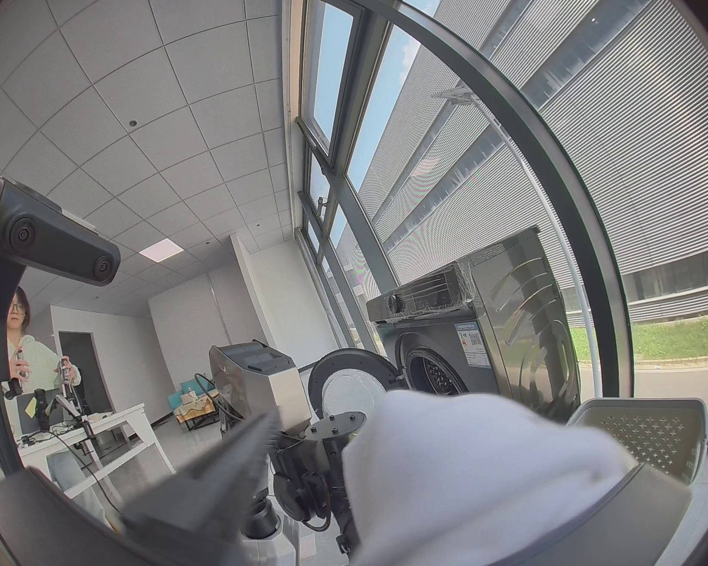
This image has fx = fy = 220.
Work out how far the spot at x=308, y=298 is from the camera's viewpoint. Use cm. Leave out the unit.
542.5
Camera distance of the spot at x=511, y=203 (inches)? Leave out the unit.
28.0
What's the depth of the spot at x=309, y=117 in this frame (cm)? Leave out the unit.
214.5
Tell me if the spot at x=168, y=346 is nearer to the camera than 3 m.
No.
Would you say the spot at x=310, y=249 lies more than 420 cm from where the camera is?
Yes.
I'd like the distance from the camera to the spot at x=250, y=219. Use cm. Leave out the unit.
390.8
